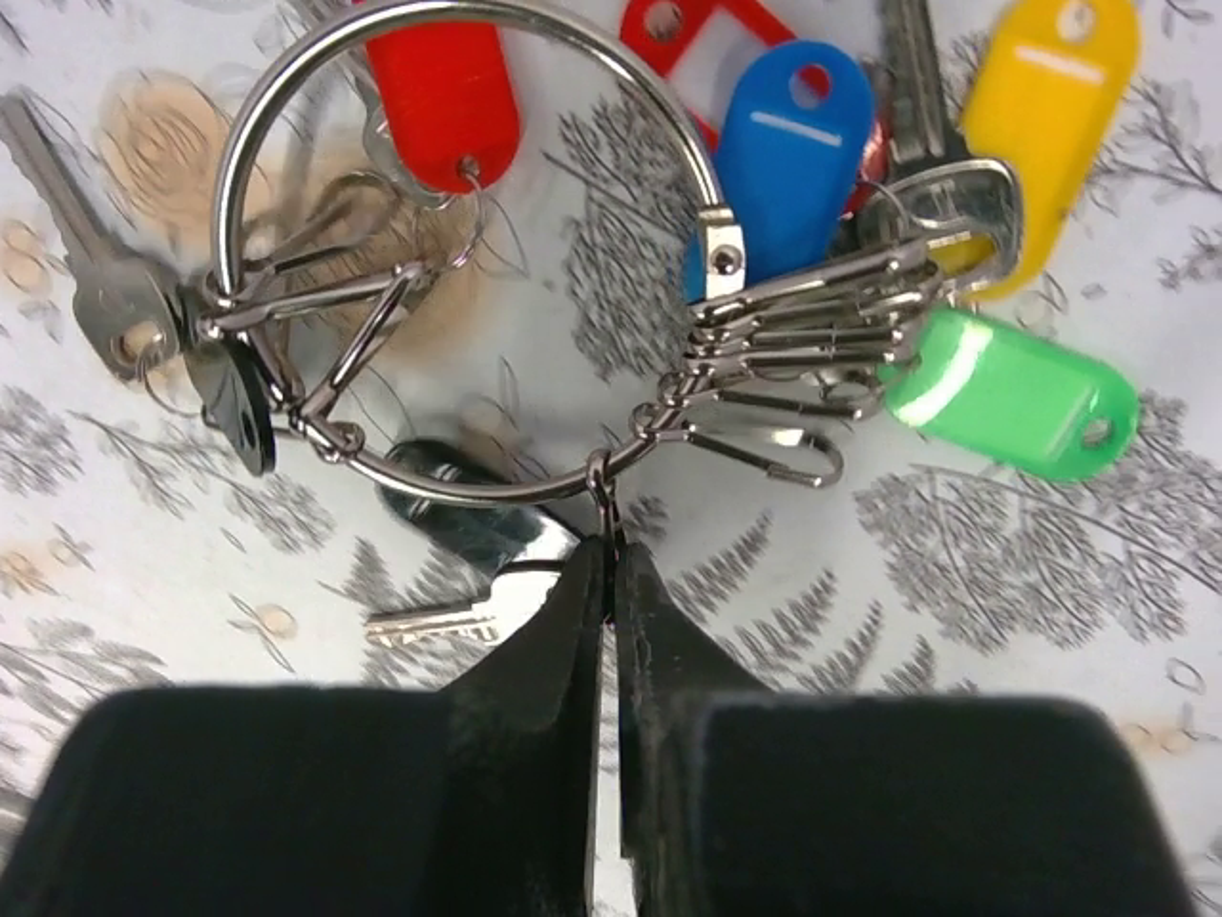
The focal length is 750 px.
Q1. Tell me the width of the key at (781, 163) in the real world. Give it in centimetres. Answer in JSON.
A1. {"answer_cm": 2.1}

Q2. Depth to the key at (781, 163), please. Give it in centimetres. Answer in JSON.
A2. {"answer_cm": 11.4}

